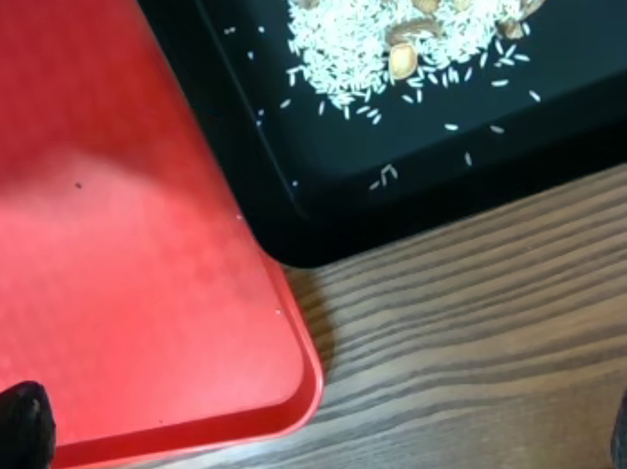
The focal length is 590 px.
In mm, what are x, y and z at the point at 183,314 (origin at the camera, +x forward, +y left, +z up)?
(361, 78, -48)

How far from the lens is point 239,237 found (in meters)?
0.331

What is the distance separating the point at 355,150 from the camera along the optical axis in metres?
0.295

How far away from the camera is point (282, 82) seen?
29.0 cm

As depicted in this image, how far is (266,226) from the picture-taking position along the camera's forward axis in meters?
0.295

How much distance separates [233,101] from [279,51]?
3.4 cm

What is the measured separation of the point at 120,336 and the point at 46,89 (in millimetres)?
157

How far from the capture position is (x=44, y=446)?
0.097 meters

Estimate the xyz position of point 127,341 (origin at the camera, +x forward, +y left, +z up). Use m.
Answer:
(0.380, 0.117, -0.068)

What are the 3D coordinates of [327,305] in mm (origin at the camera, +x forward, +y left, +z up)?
(335, -9, -40)

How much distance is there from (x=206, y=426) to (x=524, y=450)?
0.642 feet

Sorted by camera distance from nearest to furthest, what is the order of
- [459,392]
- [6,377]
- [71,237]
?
[459,392] < [71,237] < [6,377]

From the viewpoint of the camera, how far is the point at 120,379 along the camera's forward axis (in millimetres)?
393

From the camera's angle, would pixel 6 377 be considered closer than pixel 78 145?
No

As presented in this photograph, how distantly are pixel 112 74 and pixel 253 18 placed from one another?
3.41 inches

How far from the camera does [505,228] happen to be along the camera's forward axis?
29.3 centimetres

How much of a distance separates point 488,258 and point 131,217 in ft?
0.663

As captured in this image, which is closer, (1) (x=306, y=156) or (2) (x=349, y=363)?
(1) (x=306, y=156)

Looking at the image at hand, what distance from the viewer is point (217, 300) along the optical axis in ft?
1.150

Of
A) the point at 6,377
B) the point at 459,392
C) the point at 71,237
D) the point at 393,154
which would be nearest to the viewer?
the point at 393,154

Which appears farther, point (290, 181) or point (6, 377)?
point (6, 377)

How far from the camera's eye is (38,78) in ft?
1.067

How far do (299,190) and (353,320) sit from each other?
81mm
